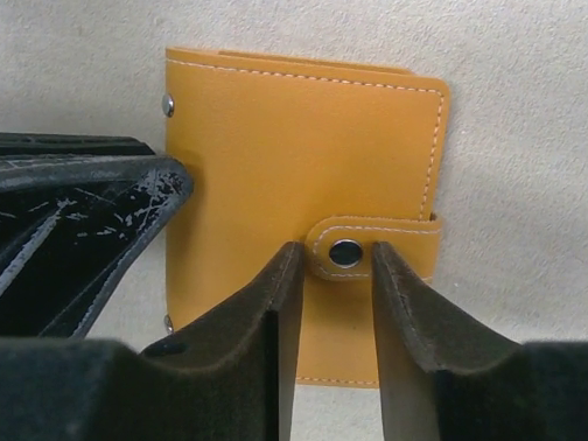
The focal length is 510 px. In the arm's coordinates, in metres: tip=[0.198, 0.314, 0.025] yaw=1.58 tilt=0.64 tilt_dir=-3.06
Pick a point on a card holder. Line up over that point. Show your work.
Card holder: pixel (305, 146)
Going straight down, the gripper lands at: (336, 252)
Gap right in the picture ≈ -0.010 m
Gap up in the picture ≈ 0.031 m
Picture right, in the arm's axes = (cos(yaw), sin(yaw)) = (cos(1.58), sin(1.58)) = (-0.009, 1.000)
Picture up, in the arm's axes = (-sin(yaw), cos(yaw)) = (-1.000, -0.009)
Move = gap right × picture right + gap up × picture up = -0.010 × (-0.009, 1.000) + 0.031 × (-1.000, -0.009) = (-0.031, -0.010) m
Goal = tip + move = (0.198, 0.314) + (-0.031, -0.010) = (0.167, 0.304) m
Distance to move = √((-0.031)² + (-0.010)²) = 0.033 m
Already lined up (within 0.02 m)? 0.033 ≥ 0.02, so no
